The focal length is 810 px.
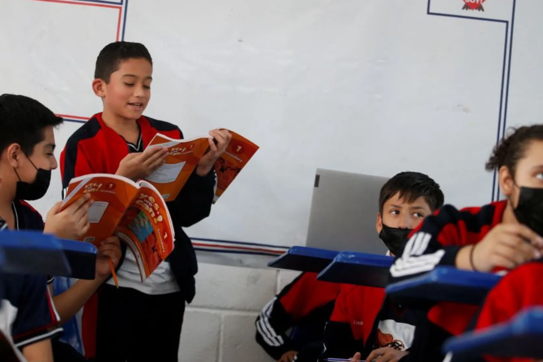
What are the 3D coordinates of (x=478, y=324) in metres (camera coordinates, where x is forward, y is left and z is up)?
(1.19, -0.31, -0.21)

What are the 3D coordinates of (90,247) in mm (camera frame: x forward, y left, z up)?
(1498, 334, -122)

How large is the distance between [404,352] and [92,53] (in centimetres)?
180

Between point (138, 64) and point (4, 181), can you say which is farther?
point (138, 64)

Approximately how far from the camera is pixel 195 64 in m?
3.21

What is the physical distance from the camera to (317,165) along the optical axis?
3.22 m

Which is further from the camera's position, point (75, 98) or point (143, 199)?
point (75, 98)

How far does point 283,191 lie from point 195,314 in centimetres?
62

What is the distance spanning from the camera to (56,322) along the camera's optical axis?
157cm

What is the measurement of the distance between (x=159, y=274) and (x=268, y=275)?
84 cm

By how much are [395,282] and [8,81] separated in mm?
2192

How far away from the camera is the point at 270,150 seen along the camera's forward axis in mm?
3220

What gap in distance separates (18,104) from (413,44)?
65.9 inches

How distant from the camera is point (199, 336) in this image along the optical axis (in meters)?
3.30

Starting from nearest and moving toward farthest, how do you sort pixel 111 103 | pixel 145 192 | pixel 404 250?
pixel 404 250, pixel 145 192, pixel 111 103

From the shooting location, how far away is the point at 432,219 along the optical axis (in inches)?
63.6

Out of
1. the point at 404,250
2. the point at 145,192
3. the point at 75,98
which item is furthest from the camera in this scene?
the point at 75,98

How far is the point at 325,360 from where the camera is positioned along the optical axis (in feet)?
7.39

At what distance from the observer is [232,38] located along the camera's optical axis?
322 centimetres

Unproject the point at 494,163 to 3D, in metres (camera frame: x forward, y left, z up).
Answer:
(1.90, -0.53, 0.04)

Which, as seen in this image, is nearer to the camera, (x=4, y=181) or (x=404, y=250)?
(x=404, y=250)

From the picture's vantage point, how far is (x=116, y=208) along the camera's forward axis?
2.01 m

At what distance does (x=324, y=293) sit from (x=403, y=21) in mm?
1175
